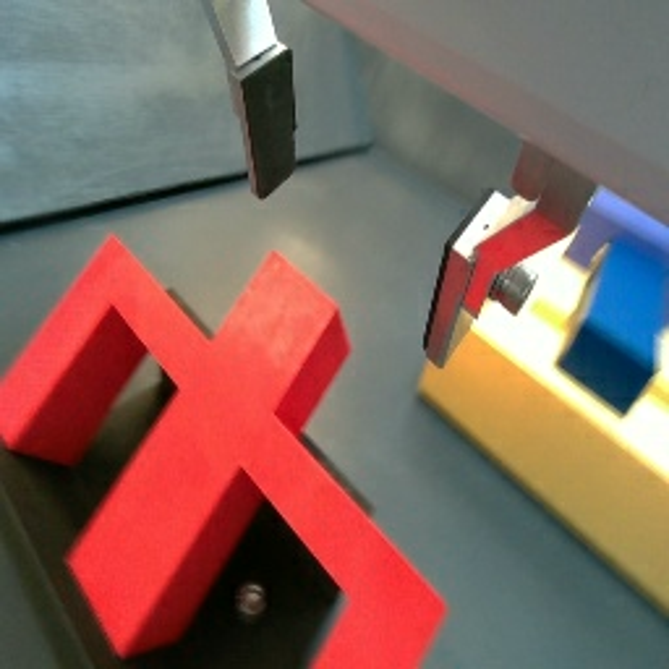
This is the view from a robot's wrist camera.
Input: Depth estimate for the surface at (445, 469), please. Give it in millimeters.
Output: 234 mm
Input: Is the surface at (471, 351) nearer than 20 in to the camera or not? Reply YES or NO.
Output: YES
